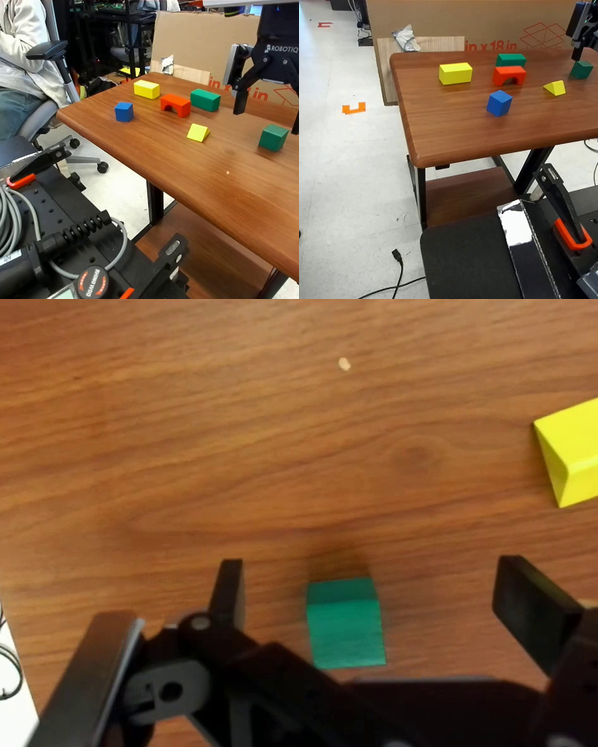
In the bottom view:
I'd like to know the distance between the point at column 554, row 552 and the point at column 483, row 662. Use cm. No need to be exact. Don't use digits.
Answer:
six centimetres
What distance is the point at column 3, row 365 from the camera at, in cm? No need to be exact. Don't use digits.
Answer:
twenty-one centimetres
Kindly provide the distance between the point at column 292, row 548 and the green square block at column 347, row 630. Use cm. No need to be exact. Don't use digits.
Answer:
five centimetres
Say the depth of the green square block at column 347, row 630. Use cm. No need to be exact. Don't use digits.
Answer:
nineteen centimetres
